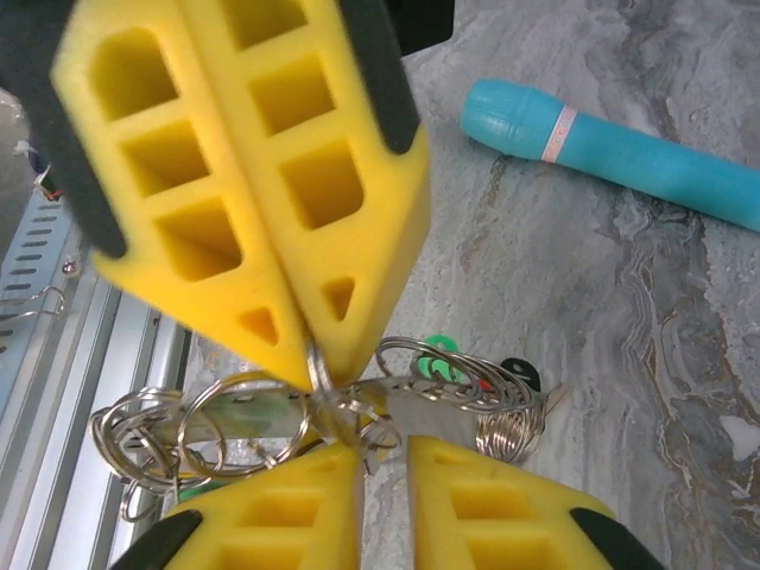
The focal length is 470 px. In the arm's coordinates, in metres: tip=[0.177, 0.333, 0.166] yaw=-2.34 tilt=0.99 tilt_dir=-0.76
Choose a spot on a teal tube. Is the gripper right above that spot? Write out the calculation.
Teal tube: pixel (507, 115)
Spot straight below the gripper: (393, 523)
Error right in the image ≈ 0.081 m
Error up in the image ≈ 0.231 m
Image right, in the arm's axes = (cos(yaw), sin(yaw)) = (cos(-2.34), sin(-2.34)) = (-0.696, -0.718)
Image up, in the arm's axes = (-sin(yaw), cos(yaw)) = (0.718, -0.696)
Move = error right × image right + error up × image up = 0.081 × (-0.696, -0.718) + 0.231 × (0.718, -0.696) = (0.109, -0.219) m
Target = tip + move = (0.177, 0.333) + (0.109, -0.219) = (0.286, 0.114) m
Length of the move = √(0.109² + (-0.219)²) = 0.245 m
Lined up (within 0.02 m)? 0.245 ≥ 0.02, so no
